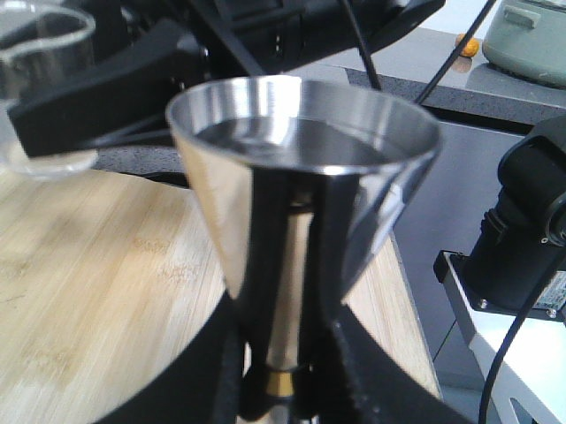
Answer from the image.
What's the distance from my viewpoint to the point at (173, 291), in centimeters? I'd estimate 22.1 cm.
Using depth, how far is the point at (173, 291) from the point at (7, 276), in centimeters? About 7.9 cm apart.
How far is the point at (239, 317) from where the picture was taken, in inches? The camera is 3.3 in from the point at (239, 317).
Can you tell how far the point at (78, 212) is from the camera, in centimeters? About 26.2 cm.
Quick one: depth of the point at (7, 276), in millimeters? 213 mm or so.
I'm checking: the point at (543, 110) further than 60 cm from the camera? Yes.
